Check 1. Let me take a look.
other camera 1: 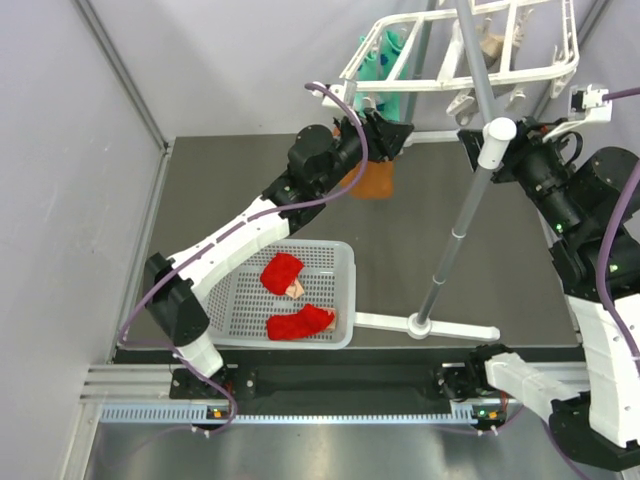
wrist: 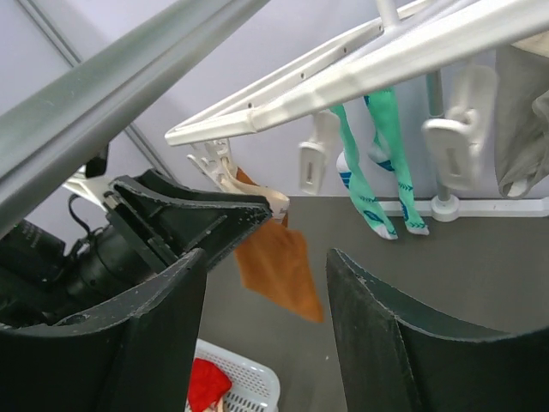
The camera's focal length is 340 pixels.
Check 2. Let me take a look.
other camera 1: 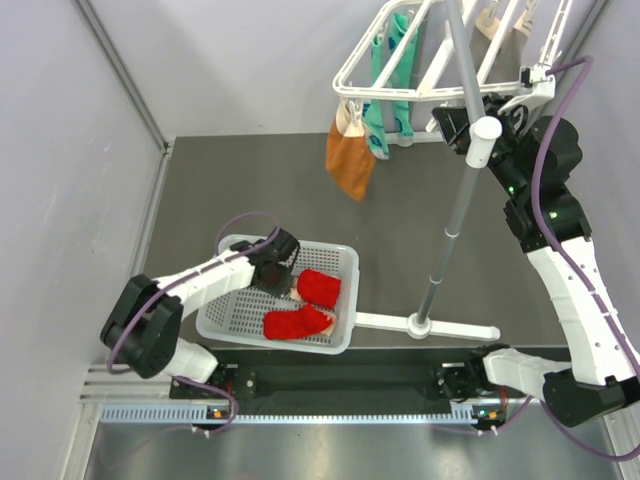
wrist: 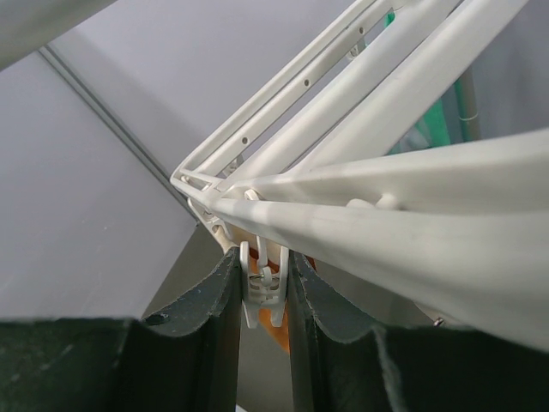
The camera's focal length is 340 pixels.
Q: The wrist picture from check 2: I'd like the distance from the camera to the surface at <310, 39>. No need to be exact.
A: 51 centimetres
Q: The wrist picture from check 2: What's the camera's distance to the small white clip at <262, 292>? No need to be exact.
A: 14 centimetres
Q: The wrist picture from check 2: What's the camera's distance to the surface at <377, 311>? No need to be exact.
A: 59 centimetres
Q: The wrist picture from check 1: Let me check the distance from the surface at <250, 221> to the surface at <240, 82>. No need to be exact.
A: 52 centimetres
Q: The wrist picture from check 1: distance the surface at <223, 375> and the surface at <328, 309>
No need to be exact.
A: 23 centimetres
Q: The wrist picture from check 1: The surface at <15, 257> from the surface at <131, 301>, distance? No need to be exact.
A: 22 centimetres
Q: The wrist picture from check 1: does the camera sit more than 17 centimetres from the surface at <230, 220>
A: yes
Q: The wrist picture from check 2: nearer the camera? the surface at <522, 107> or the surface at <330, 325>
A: the surface at <330, 325>
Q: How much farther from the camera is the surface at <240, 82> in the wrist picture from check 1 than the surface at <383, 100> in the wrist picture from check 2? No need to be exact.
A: 51 centimetres
